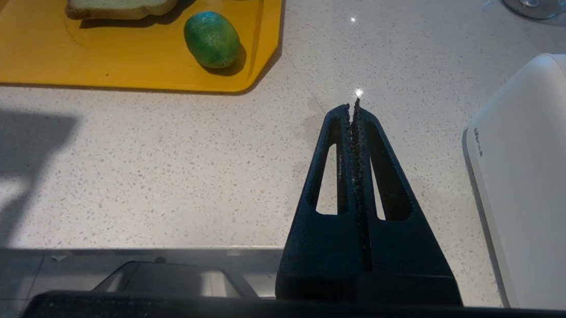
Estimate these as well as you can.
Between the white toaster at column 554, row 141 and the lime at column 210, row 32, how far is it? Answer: 14.1 inches
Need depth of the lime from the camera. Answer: 15.3 inches
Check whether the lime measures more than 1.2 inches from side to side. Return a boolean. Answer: True
